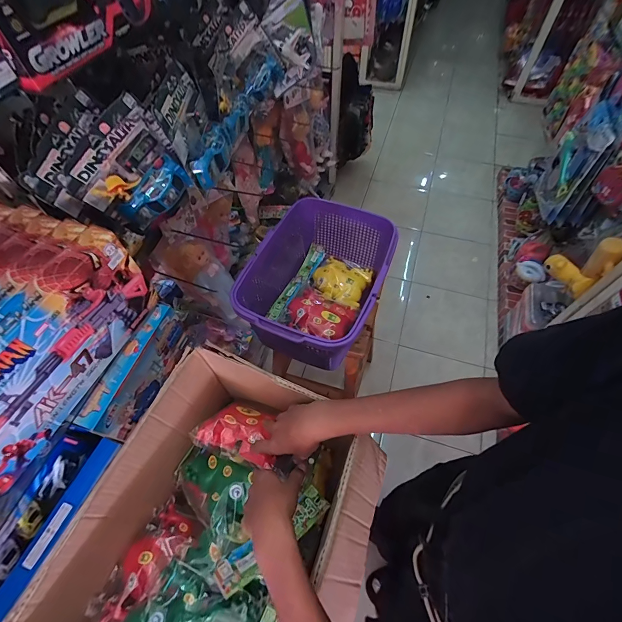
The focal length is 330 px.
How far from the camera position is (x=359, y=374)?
45.90 inches

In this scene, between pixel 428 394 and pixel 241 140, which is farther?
pixel 241 140

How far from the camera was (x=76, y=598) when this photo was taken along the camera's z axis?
0.45m

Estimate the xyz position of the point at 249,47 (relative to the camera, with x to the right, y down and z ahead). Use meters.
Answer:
(-0.164, -0.696, 0.871)

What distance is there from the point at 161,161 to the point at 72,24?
0.813ft

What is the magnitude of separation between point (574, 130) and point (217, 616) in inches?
71.74

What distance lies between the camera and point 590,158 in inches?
45.29

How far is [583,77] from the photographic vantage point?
4.668 ft

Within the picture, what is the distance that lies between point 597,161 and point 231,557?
1.53m

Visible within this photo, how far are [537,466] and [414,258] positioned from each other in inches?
63.71

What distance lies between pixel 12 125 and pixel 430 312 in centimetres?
170.8

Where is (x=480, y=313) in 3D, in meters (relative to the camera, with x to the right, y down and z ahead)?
(0.904, 0.016, 1.756)

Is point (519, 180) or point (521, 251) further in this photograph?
point (519, 180)

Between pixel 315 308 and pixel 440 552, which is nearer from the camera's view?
pixel 440 552

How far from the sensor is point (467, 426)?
1.360 ft

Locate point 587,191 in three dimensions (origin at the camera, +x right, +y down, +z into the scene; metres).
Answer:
(1.012, -0.437, 1.206)

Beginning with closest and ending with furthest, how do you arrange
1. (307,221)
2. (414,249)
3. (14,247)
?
(14,247) < (307,221) < (414,249)

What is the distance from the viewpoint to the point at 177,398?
528 mm

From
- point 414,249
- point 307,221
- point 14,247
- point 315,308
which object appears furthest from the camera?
point 414,249

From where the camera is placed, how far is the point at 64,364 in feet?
1.78

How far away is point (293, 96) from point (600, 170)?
1177 mm

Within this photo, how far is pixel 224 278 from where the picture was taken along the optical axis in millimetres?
1131

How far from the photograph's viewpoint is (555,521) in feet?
0.75
